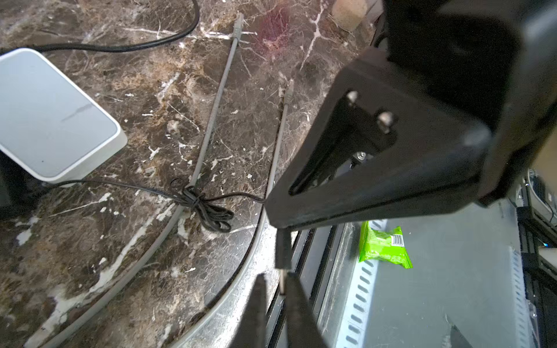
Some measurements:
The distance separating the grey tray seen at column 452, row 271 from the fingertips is 15 inches.
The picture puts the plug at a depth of 4 inches.
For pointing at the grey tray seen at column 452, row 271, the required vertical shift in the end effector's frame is down.
